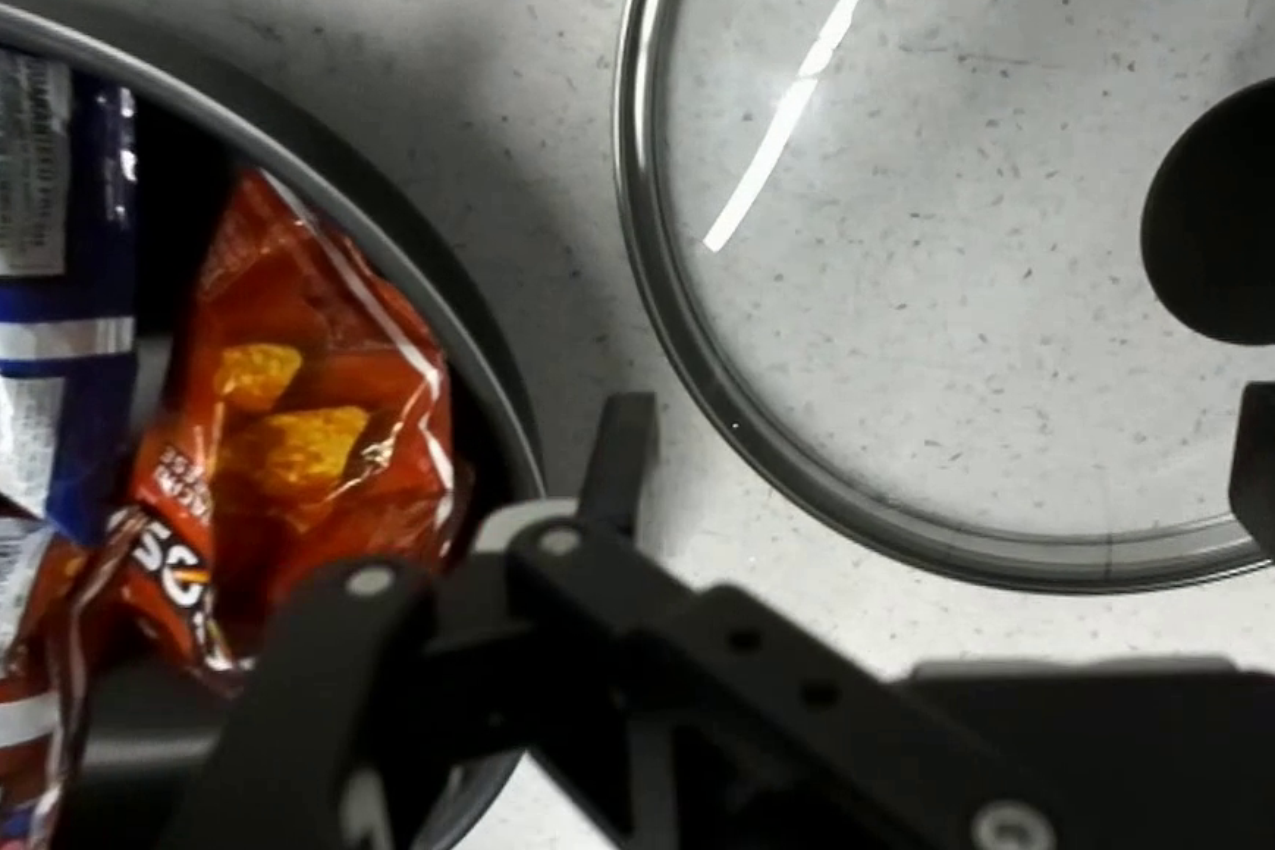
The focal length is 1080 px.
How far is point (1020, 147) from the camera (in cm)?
27.8
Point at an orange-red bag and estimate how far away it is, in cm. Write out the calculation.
Location: (297, 470)
Edge pixels: (165, 400), (461, 501)
Size in pixels = sqrt((461 - 165)^2 + (501 - 400)^2) = 313 px
Real size ≈ 7.6 cm
Depth = focal length * real size / size in pixels = 1080 * 7.6 / 313 = 26.2 cm
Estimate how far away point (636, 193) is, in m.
0.28
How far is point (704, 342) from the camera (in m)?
0.30
